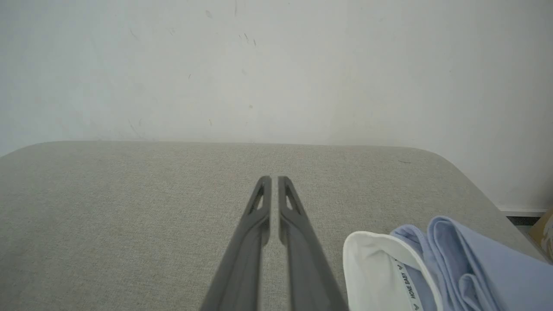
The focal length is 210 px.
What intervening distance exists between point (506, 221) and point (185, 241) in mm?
440

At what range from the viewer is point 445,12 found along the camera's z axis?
1.381ft

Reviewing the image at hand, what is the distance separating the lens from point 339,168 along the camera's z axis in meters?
0.38

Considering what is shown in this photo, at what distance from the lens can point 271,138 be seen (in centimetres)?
62.3

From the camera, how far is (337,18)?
450 mm

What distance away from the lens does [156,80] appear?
0.58 meters

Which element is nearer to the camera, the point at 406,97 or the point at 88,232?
the point at 88,232

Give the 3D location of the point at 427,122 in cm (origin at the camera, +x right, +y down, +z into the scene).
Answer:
(39.6, -8.2, 54.6)

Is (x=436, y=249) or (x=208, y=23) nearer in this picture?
(x=436, y=249)

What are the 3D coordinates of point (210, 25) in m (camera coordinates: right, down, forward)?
(-0.148, -0.298, 0.486)

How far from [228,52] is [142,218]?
0.41 m

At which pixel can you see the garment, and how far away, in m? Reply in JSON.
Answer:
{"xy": [484, 264], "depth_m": 0.151}

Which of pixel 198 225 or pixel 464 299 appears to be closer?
pixel 464 299

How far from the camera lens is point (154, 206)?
0.30 metres

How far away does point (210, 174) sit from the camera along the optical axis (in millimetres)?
367

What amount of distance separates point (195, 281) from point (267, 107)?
1.469ft

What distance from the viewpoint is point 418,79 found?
0.49m

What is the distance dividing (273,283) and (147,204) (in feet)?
0.70
